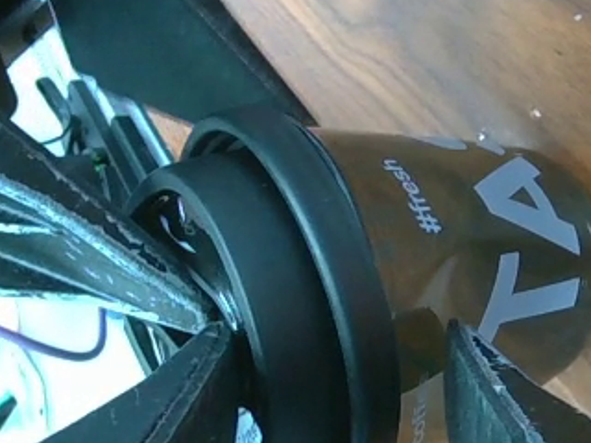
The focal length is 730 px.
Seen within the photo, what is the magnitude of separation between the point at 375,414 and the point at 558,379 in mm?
98

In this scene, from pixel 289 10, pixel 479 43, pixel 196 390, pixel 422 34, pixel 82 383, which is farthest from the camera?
pixel 82 383

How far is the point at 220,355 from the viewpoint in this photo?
0.403ft

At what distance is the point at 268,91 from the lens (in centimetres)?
17.2

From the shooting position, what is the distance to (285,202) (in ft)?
0.45

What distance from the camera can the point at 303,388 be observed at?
5.20 inches

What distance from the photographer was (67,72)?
22.43 inches

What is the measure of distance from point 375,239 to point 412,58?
0.12m

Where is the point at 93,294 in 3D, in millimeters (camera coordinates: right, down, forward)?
(-44, 16, 162)

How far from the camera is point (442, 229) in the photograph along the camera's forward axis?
14.9 cm

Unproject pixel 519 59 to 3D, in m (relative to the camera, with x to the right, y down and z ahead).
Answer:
(0.064, -0.046, 0.206)

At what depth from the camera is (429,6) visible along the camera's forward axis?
0.23 meters

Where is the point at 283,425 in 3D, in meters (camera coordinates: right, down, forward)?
(-0.002, 0.037, 0.132)

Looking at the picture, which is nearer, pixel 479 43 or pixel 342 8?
pixel 479 43

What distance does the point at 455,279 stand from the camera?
148 mm

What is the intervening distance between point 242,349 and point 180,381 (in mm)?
30

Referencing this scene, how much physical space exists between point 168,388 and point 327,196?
4.8 centimetres

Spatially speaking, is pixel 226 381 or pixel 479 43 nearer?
pixel 226 381

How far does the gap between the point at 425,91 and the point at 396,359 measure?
0.13m

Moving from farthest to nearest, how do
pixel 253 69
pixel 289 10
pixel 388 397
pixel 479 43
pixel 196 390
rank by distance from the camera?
pixel 289 10 > pixel 479 43 > pixel 253 69 > pixel 388 397 > pixel 196 390

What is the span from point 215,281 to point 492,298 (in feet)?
0.20

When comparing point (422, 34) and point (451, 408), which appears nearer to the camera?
point (451, 408)

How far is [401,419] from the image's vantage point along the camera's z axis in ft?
0.45
